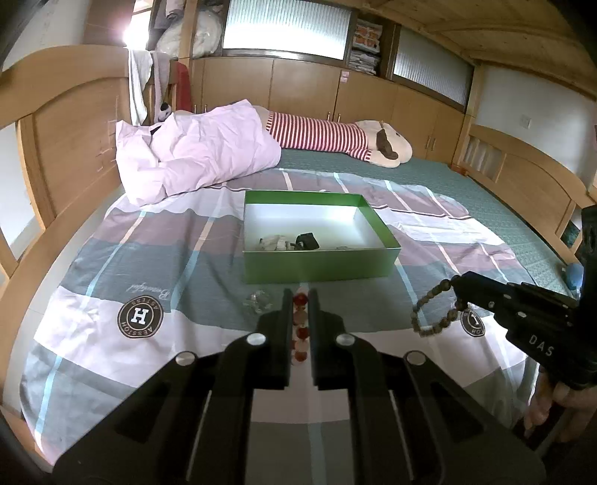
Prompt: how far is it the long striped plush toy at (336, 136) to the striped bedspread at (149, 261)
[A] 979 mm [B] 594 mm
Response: A

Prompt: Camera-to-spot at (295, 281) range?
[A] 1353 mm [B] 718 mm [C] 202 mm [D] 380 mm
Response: D

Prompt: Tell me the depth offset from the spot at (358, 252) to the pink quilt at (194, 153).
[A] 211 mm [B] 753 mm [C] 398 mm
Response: A

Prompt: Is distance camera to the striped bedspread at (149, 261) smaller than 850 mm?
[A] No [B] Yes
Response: B

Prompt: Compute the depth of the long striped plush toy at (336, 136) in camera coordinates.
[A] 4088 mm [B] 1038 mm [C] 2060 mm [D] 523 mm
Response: B

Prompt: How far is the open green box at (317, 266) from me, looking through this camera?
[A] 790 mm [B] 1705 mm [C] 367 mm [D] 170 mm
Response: C

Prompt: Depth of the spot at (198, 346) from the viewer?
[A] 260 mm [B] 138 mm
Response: A

